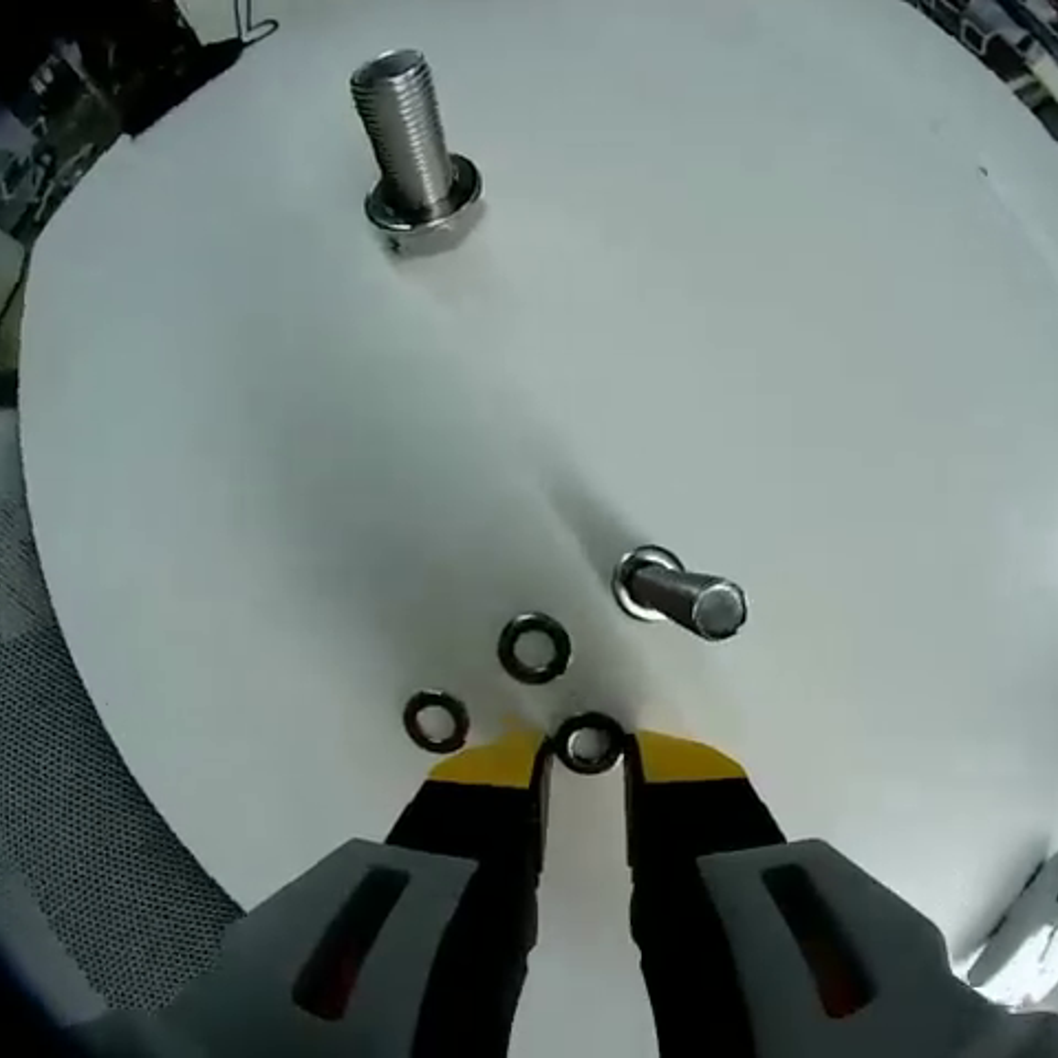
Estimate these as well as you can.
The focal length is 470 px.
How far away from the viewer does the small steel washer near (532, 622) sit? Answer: 121 millimeters.
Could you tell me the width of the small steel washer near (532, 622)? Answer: 19 millimeters.
